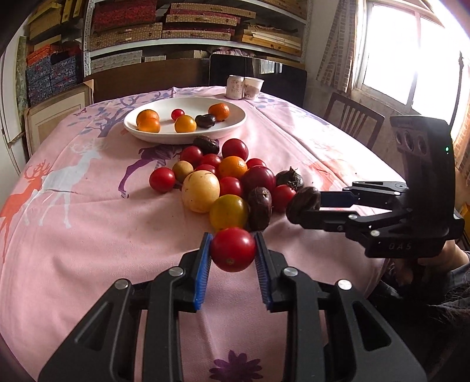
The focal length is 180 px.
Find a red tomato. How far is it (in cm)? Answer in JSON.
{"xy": [232, 248], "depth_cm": 10.1}
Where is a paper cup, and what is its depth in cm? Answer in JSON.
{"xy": [253, 85], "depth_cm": 57.5}
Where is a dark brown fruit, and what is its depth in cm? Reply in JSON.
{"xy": [307, 197], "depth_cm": 16.5}
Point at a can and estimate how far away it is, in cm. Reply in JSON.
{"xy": [235, 83], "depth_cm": 56.1}
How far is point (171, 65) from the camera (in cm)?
100.5
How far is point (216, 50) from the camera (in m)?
1.13
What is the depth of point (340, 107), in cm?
83.8
